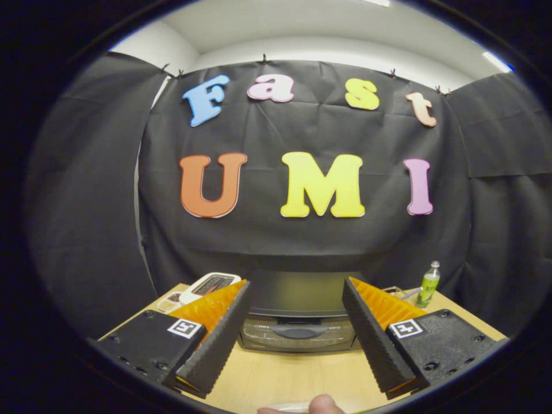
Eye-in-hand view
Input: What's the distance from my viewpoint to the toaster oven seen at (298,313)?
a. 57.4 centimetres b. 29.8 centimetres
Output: b. 29.8 centimetres
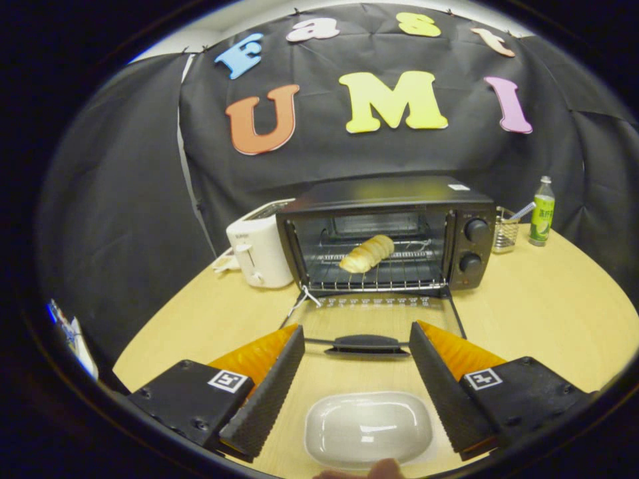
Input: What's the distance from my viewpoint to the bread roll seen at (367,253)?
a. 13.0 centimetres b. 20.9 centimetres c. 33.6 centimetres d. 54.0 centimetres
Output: c. 33.6 centimetres
